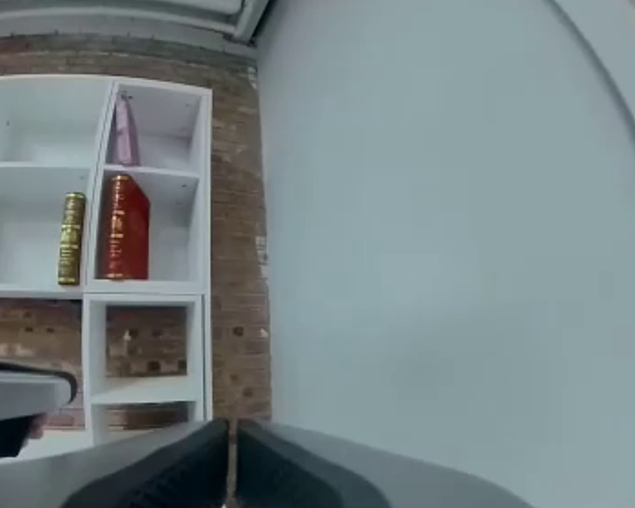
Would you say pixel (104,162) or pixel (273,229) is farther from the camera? pixel (273,229)
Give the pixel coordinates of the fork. Can't see any fork
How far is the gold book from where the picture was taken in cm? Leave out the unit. 45.5
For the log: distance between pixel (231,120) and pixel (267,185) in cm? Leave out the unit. 36.8
